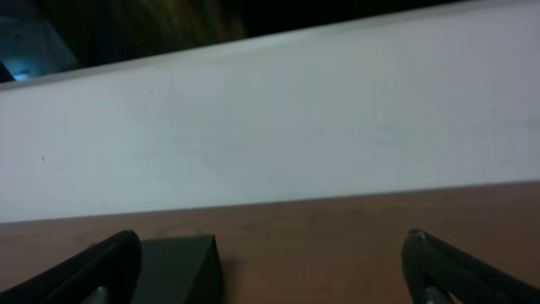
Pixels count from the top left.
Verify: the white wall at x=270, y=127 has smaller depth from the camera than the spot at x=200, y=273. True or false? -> False.
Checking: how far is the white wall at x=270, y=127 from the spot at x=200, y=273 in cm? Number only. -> 35.7
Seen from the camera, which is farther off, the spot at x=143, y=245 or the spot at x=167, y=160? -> spot at x=167, y=160
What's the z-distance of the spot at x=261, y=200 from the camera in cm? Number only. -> 66.5
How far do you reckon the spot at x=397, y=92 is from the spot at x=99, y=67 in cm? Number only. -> 71.3
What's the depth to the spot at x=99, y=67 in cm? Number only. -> 69.1
